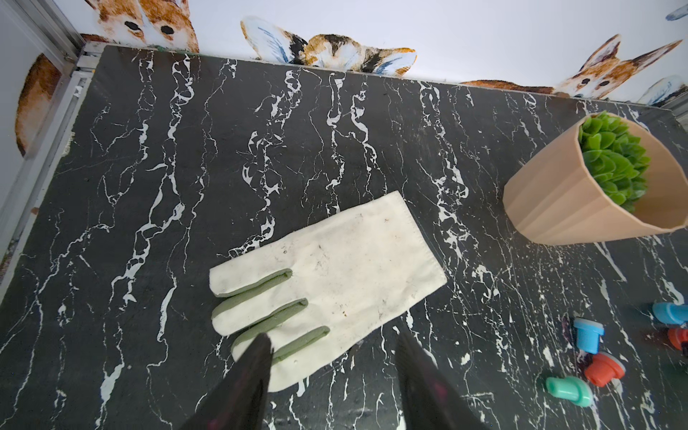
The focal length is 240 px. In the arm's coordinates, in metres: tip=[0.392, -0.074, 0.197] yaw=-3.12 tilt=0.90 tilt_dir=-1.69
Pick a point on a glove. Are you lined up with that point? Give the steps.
Glove: pixel (354, 268)
Spot straight below the gripper: (307, 332)
Gap right in the image ~ 0.052 m
Gap up in the image ~ 0.064 m
Image right, in the arm's axes = (cos(yaw), sin(yaw)) = (cos(-3.12), sin(-3.12)) = (-1.000, -0.022)
Image up, in the arm's axes = (-sin(yaw), cos(yaw)) = (0.022, -1.000)
Move = gap right * image right + gap up * image up = 0.052 * (-1.000, -0.022) + 0.064 * (0.022, -1.000) = (-0.051, -0.065) m
Goal = tip + move = (0.392, -0.074) + (-0.051, -0.065) = (0.341, -0.139) m
Length of the move = sqrt((-0.051)**2 + (-0.065)**2) = 0.083 m
Lined up (within 0.02 m)? 0.083 >= 0.02, so no
